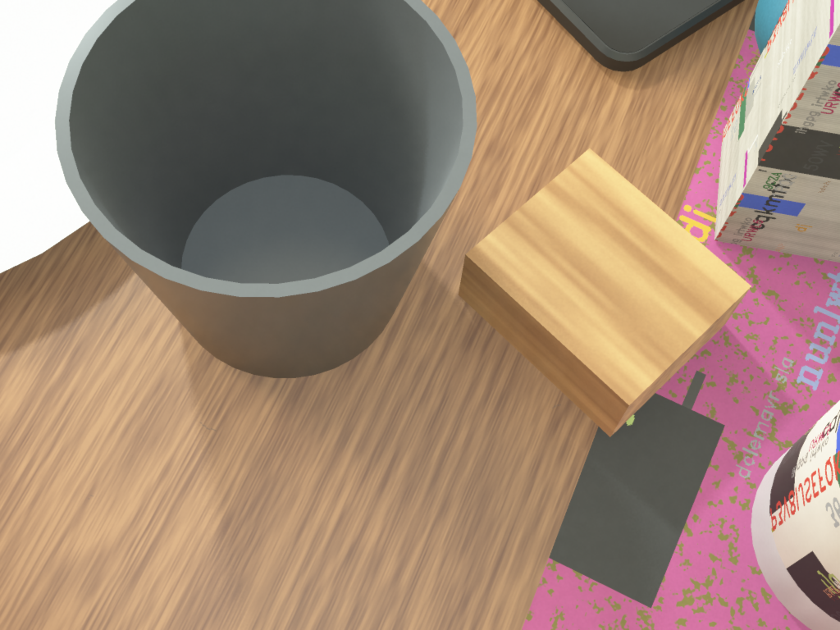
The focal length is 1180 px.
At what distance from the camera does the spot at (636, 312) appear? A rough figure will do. around 0.30 m
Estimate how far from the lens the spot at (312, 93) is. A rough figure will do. around 0.30 m
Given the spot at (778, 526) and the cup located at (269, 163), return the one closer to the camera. the spot at (778, 526)
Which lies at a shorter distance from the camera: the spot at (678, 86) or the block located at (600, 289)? the block located at (600, 289)
